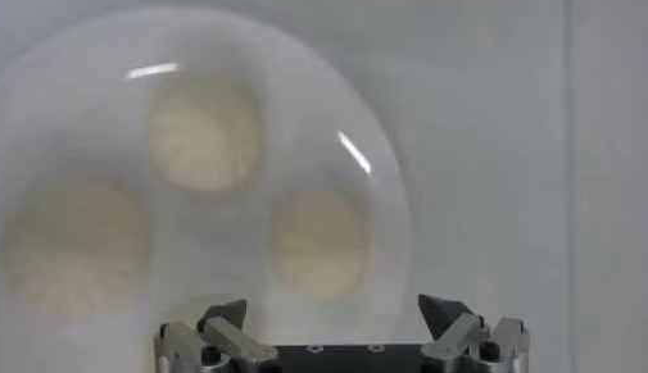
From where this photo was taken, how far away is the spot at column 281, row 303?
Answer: Depth: 32.5 centimetres.
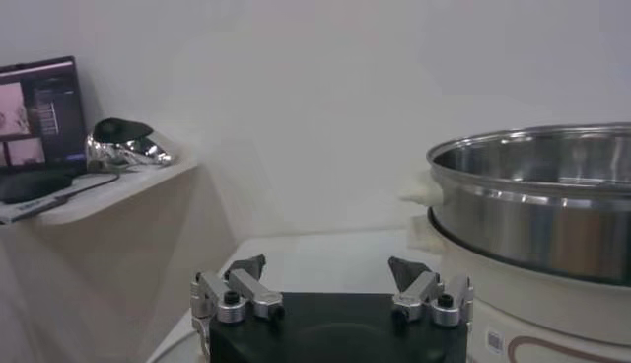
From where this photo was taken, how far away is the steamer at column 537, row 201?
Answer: Depth: 23.9 centimetres.
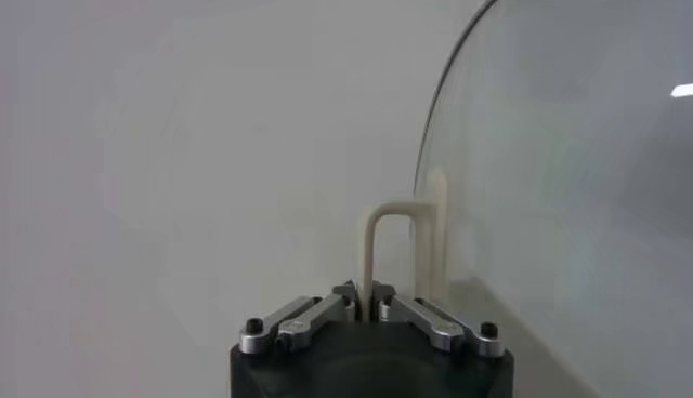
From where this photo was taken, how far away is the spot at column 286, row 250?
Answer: Depth: 50.4 centimetres.
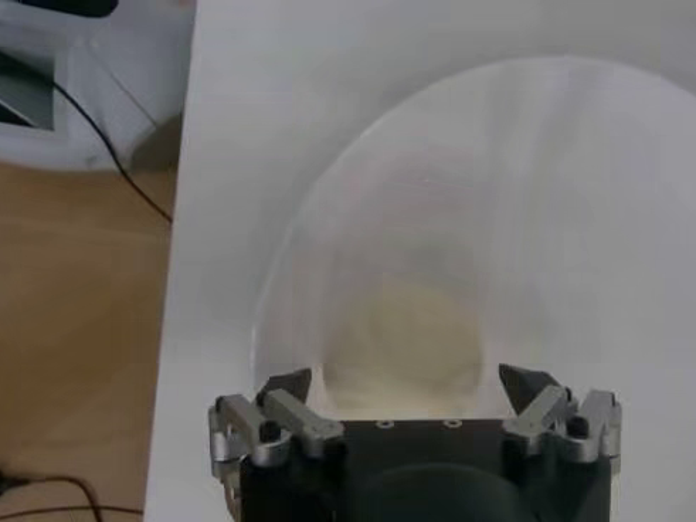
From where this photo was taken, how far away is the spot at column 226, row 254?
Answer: Depth: 24.4 centimetres.
